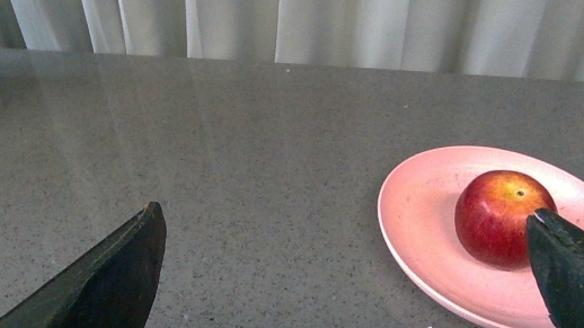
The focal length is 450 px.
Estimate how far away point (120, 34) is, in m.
0.778
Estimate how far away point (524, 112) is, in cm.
61.6
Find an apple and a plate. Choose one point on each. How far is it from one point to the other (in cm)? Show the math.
Apple: at (495, 205), depth: about 35.5 cm
Plate: at (427, 205), depth: about 44.9 cm
Offset in the image plane: about 3.2 cm
Depth offset = 44.9 - 35.5 = 9.4 cm
Total distance = sqrt(offset in the image plane^2 + depth offset^2) = sqrt(3.2^2 + 9.4^2) = 9.9 cm
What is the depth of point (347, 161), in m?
0.519
